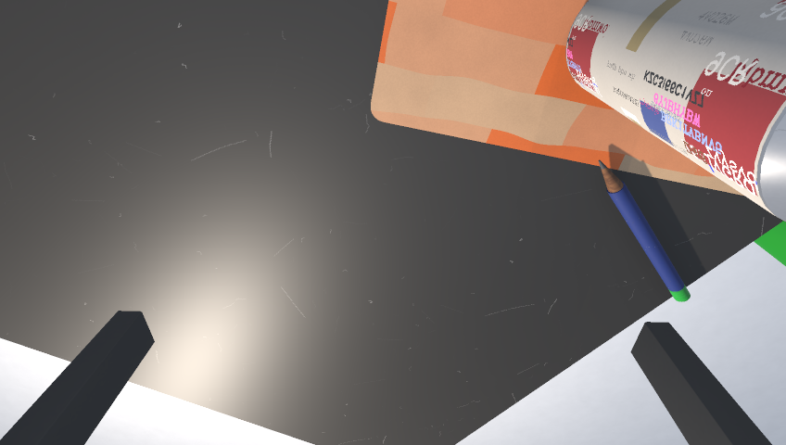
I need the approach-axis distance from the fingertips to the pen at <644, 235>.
Only counting the approach direction, the pen at <644, 235> is forward of the fingertip plane by 0.147 metres.

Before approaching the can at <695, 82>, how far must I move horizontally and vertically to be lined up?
To aim the arm at the can at <695, 82>, jog it 0.084 metres right and 0.043 metres up.

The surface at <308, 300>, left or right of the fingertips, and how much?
Measured sideways from the fingers, the position of the surface at <308, 300> is 0.066 metres left.

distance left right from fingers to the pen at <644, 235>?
The left/right gap between the gripper fingers and the pen at <644, 235> measures 0.157 metres right.

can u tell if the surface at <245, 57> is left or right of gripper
The surface at <245, 57> is positioned to the gripper's left.

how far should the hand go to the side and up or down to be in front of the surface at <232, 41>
In the plane at right angles to the fingers, the tool must move to align with the surface at <232, 41> by 0.083 metres left and 0.042 metres up.

